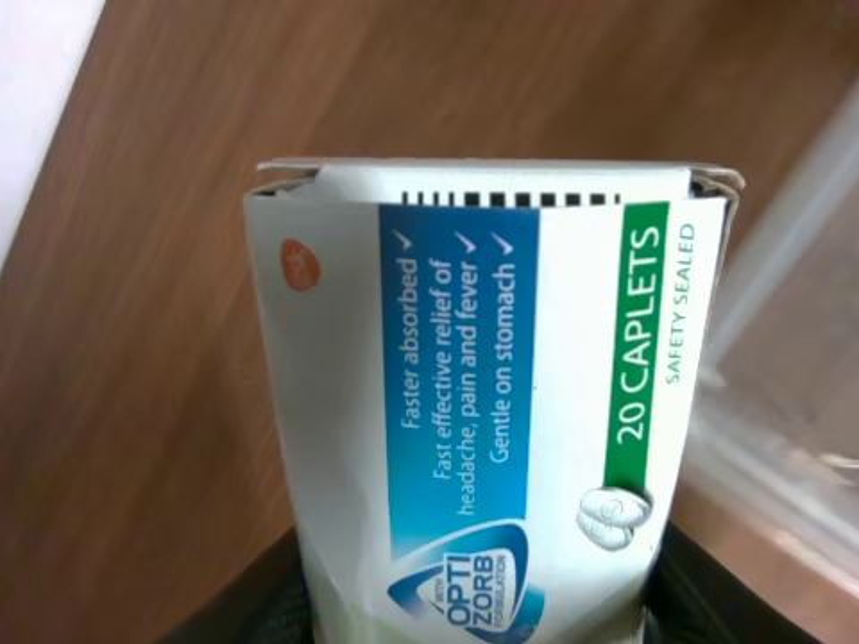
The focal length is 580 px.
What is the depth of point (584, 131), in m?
0.273
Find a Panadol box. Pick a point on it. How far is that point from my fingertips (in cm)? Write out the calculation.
Where the fingertips would meet: at (483, 529), depth ≈ 9.5 cm
Panadol box: at (484, 288), depth ≈ 5.7 cm
Forward = object depth - fingertip depth = 5.7 - 9.5 = -3.8 cm
Right of the fingertips ≈ 0.0 cm
Down from the fingertips ≈ -3.7 cm
Distance = √(forward² + right² + down²) = √((-3.8)² + 0.0² + (-3.7)²) = 5.3 cm
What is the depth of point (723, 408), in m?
0.273
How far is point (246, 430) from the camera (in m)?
0.336
